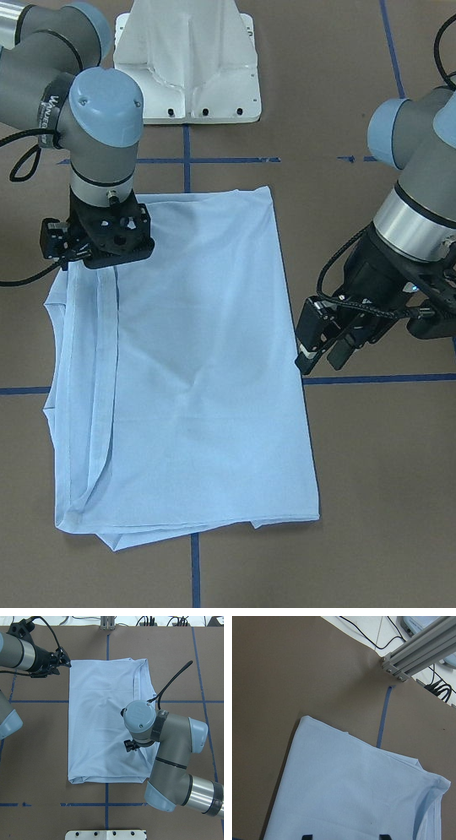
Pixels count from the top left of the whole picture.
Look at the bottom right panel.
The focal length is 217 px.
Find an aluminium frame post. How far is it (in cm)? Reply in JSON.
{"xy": [429, 644], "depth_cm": 38.7}
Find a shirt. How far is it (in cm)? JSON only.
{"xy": [359, 793], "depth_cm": 36.8}
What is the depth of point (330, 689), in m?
0.39
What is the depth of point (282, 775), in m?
0.31
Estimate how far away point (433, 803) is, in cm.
45.1
